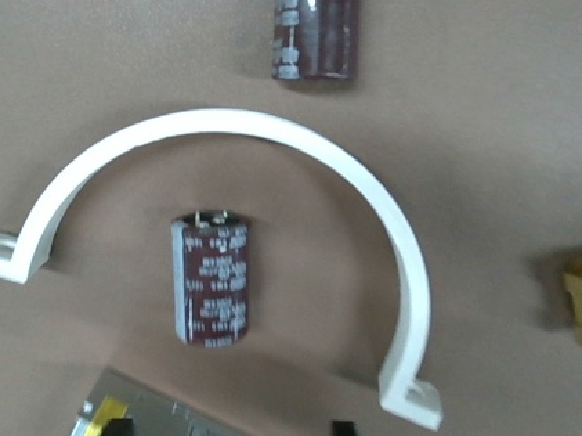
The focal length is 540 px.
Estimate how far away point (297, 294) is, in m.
0.227
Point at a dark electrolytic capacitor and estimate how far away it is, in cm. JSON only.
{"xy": [209, 238], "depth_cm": 19.3}
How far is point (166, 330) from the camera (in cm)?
23.4
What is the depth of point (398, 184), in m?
0.211
